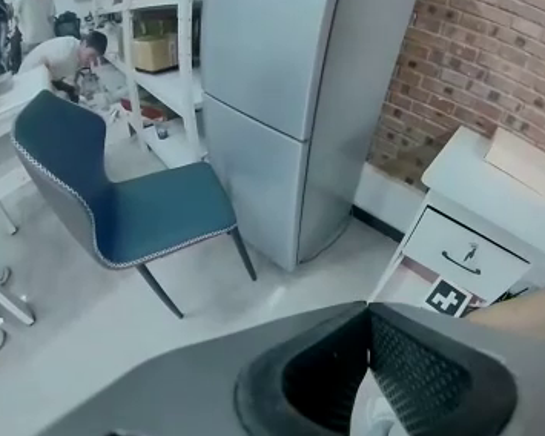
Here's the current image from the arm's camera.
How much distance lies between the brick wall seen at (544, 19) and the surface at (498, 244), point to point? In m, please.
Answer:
0.82 meters
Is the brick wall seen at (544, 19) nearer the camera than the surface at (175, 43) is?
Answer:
yep
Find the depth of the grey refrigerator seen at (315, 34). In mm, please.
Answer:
399 millimeters
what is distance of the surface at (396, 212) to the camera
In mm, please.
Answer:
1100 millimeters
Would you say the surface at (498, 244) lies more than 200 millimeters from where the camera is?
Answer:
yep
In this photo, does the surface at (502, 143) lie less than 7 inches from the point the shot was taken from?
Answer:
nope
